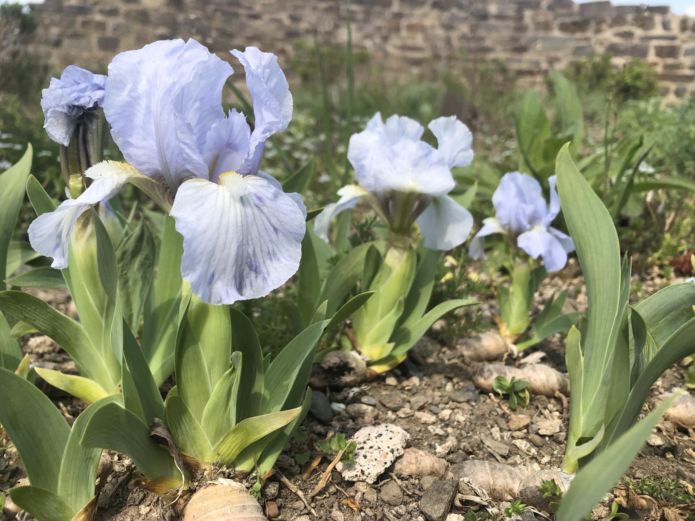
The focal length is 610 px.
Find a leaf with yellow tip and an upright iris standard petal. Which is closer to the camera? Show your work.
Leaf with yellow tip: pixel (74, 385), depth: about 27.5 cm
Upright iris standard petal: pixel (165, 107), depth: about 20.9 cm
Compare the depths: 20.9 < 27.5
Answer: upright iris standard petal
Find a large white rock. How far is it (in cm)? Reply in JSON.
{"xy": [374, 452], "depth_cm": 27.7}
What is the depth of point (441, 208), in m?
0.33
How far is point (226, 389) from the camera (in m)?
0.23
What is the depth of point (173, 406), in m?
0.23
